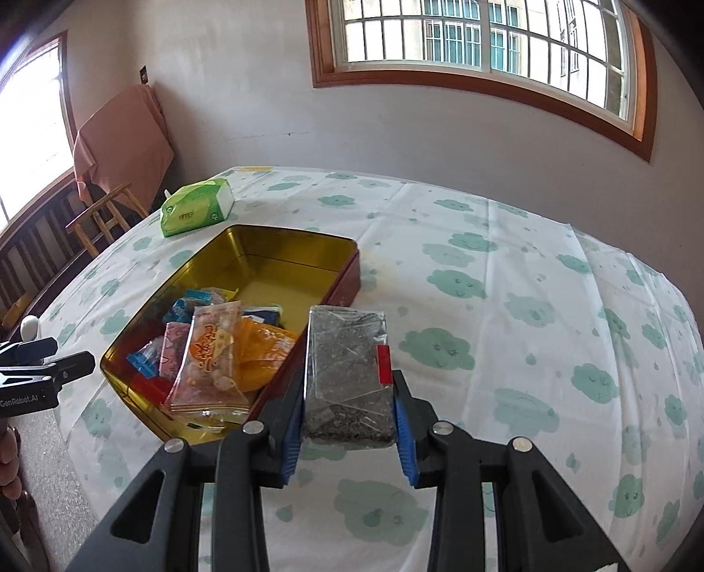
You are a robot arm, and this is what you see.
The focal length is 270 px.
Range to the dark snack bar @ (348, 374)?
Its depth is about 10.6 cm.
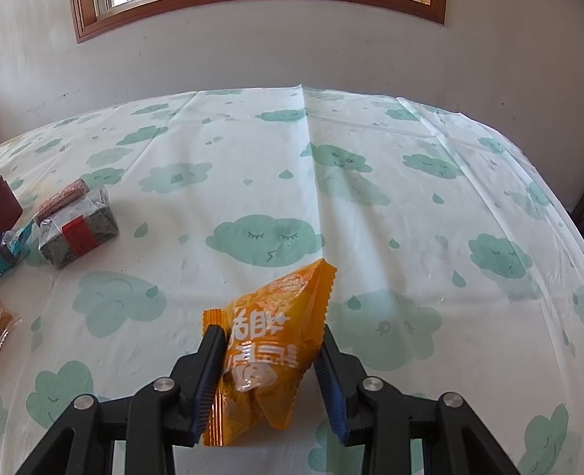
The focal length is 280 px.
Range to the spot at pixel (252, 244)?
Its depth is about 16.9 cm.
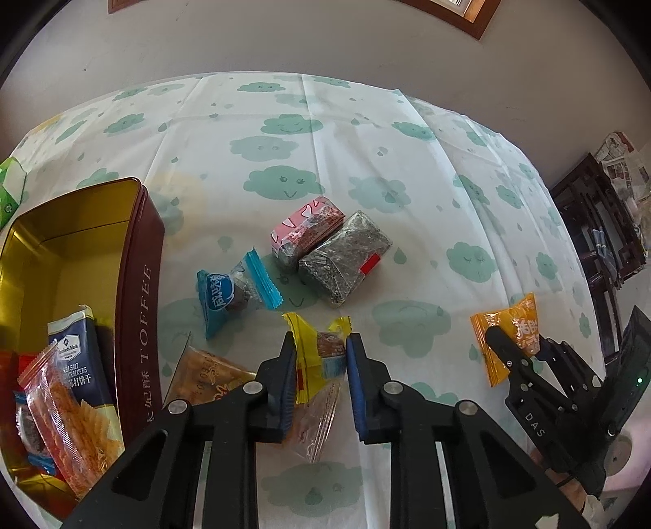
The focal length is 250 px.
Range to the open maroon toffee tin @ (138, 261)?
Its depth is about 11.8 cm.
